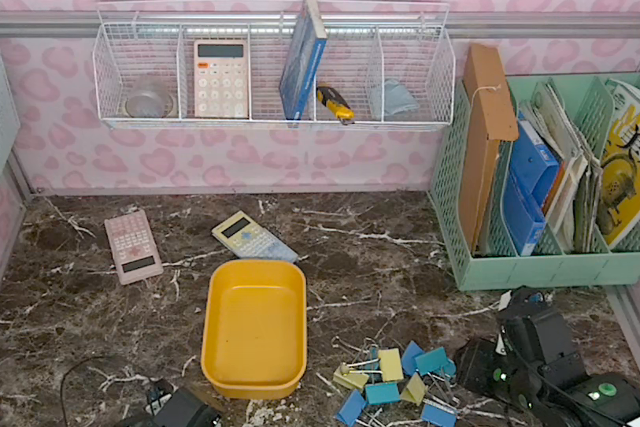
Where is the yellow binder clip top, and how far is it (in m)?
(391, 362), 0.946 m
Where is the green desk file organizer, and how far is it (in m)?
(539, 181), 0.975 m
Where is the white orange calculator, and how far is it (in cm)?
(220, 83), 96.3 cm
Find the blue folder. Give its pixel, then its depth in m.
(532, 170), 0.984 m
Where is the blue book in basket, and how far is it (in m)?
(304, 59), 0.891 m
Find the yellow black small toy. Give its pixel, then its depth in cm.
(327, 95), 98.0 cm
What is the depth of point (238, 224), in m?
1.16
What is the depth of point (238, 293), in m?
1.05
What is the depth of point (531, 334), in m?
0.62
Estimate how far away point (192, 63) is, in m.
0.96
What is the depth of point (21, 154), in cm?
120.6
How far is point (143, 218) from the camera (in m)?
1.18
